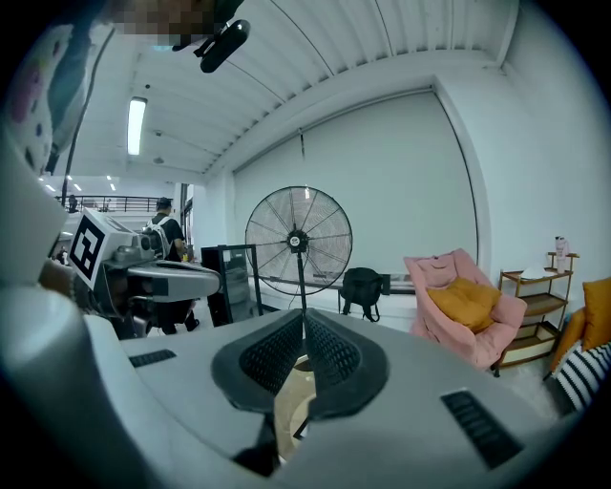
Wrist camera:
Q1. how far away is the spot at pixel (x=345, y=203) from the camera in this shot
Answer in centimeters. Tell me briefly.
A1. Looking through the camera, the spot at pixel (x=345, y=203) is about 153.8 centimeters away.

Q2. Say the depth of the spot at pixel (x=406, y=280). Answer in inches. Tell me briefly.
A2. The depth of the spot at pixel (x=406, y=280) is 50.7 inches.

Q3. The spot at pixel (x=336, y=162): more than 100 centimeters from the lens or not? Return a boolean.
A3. true

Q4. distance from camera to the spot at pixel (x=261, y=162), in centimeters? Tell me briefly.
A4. The spot at pixel (x=261, y=162) is at a depth of 229.3 centimeters.

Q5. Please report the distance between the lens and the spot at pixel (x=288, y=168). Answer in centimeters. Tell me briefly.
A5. The distance from the camera to the spot at pixel (x=288, y=168) is 195.6 centimeters.

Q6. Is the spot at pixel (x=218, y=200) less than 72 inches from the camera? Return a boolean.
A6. false

